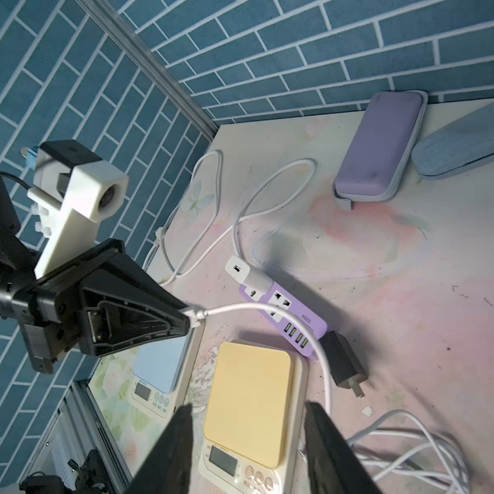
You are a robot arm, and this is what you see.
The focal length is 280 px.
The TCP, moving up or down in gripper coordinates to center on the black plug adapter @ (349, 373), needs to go 6.0 inches down.
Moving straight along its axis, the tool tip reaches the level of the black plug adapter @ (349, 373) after 6.1 inches.
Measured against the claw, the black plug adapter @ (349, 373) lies right.
